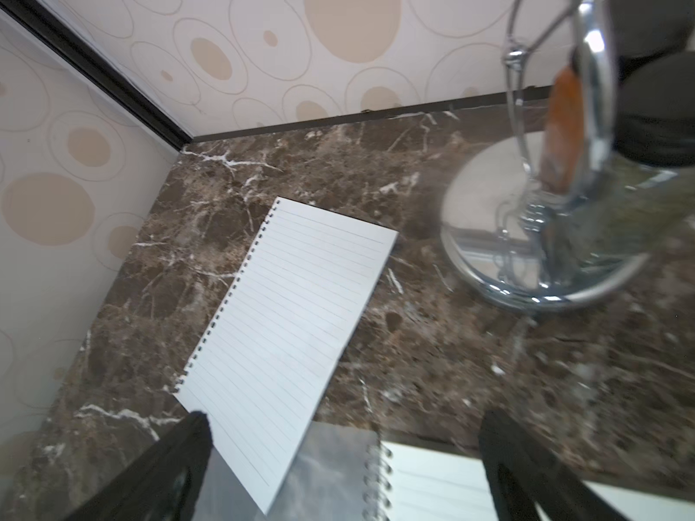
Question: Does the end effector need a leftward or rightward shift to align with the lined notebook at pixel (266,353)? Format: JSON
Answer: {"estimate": "left"}

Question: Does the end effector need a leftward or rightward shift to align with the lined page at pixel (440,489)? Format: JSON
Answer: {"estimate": "right"}

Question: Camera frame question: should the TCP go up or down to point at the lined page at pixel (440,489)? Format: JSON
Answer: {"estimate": "down"}

